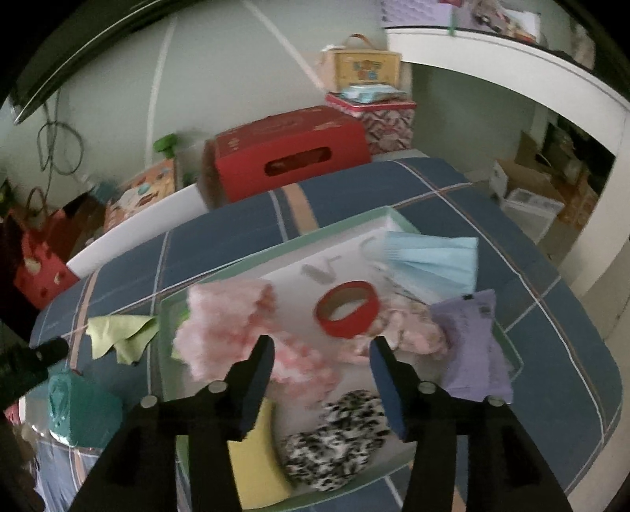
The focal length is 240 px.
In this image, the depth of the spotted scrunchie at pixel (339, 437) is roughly 131 mm.
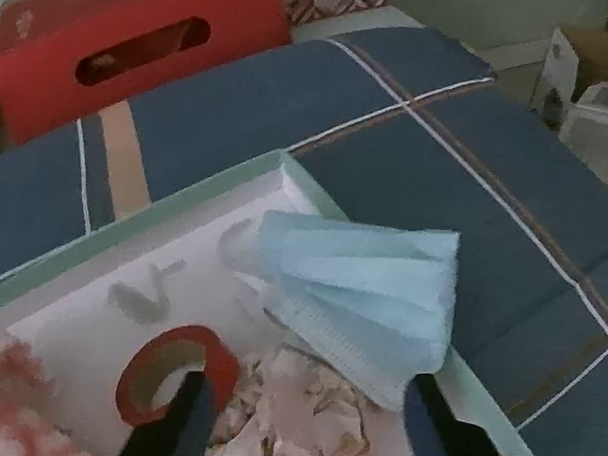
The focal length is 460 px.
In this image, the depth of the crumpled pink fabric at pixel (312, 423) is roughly 167 mm.
